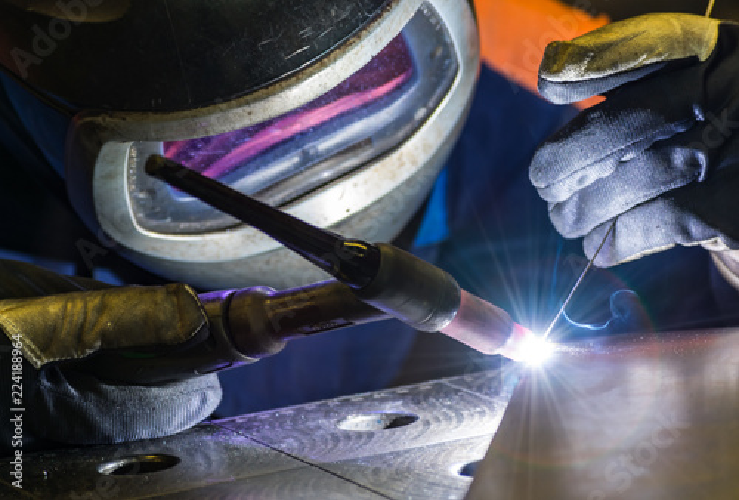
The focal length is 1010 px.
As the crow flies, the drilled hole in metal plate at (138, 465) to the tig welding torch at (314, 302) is 3.9 inches.
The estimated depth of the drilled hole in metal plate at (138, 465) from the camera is 15.5 inches.
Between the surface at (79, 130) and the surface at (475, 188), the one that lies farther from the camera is the surface at (475, 188).
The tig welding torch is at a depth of 14.4 inches.
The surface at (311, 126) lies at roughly 18.5 inches from the camera.
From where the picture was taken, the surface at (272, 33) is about 15.3 inches away.
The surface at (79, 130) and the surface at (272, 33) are 3.6 inches apart.
